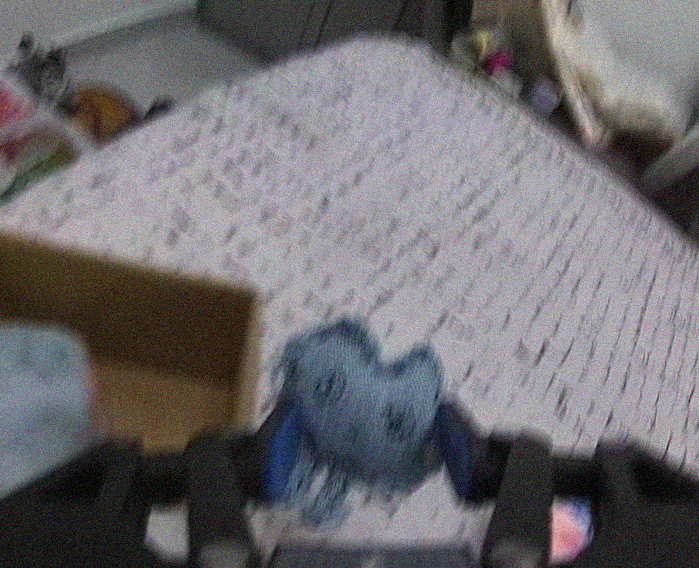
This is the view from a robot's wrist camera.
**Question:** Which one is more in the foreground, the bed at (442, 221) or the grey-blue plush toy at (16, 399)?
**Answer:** grey-blue plush toy

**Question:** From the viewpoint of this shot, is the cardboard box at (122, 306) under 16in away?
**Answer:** yes

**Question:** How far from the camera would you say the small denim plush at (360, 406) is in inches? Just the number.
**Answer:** 5.5

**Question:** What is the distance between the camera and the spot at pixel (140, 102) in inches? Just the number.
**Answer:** 46.0

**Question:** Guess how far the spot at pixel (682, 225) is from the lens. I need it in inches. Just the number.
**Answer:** 34.0

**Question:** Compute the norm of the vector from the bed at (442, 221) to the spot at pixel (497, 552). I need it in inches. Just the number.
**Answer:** 15.8

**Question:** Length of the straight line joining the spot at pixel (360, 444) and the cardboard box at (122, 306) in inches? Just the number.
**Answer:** 6.1

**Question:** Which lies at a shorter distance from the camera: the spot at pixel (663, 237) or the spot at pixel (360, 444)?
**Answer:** spot at pixel (360, 444)

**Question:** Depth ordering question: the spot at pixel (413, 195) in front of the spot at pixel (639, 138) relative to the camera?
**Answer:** yes

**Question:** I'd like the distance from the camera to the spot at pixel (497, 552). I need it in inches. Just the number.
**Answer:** 2.4

